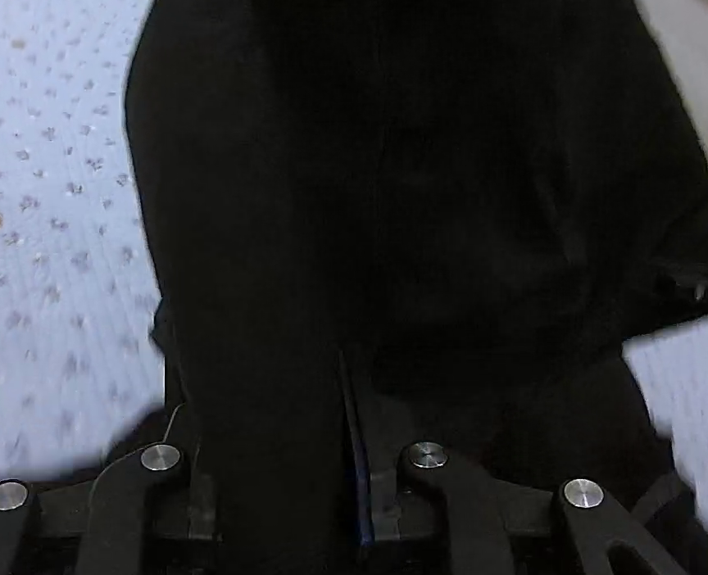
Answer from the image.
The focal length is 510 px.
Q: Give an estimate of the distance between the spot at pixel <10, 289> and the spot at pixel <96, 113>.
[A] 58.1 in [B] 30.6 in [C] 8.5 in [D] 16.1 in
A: C
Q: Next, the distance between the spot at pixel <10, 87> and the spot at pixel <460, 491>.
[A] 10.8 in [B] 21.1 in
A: B
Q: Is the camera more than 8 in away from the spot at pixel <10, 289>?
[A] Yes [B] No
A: A
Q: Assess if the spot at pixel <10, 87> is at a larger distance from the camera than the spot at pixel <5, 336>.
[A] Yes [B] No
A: A
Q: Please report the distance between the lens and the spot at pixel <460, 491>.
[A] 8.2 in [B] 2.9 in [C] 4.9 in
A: B
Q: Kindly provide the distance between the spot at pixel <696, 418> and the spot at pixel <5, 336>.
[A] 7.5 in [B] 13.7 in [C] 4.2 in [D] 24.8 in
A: D
